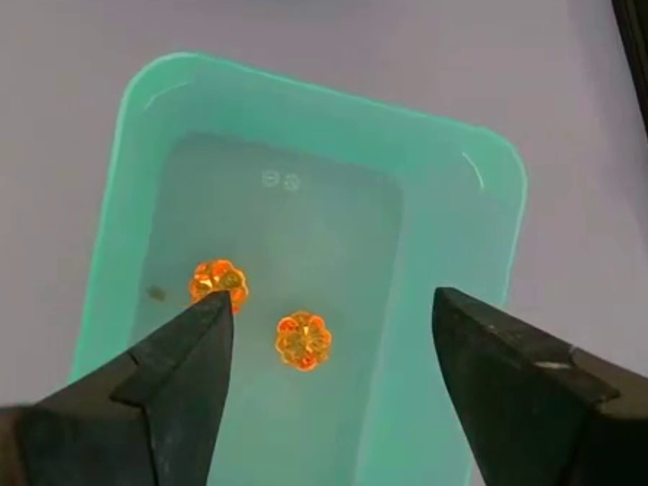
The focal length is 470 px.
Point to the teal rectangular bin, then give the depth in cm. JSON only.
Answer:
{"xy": [145, 109], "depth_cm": 13.6}

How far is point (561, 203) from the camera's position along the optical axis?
23.7cm

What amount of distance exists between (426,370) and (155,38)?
18.1 centimetres

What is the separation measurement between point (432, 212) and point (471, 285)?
4.9cm

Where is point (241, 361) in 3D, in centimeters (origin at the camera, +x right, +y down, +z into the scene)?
(-3.5, 5.0, 19.6)

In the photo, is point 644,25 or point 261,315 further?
point 644,25

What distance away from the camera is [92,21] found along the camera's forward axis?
17.5 centimetres

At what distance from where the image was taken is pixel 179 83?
0.139 meters

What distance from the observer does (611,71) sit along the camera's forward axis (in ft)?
0.794

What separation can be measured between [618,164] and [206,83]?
0.209 metres

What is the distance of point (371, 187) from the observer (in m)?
0.210

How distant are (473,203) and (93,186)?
0.144 m

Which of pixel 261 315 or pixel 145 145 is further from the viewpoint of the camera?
pixel 261 315

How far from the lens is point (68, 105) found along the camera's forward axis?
0.570 feet

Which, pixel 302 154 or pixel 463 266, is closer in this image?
pixel 463 266

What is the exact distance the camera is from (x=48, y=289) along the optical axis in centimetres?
17.3

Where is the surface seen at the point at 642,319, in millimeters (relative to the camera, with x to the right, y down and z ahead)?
(162, 39, 252)

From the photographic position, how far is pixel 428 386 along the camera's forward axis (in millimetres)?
207
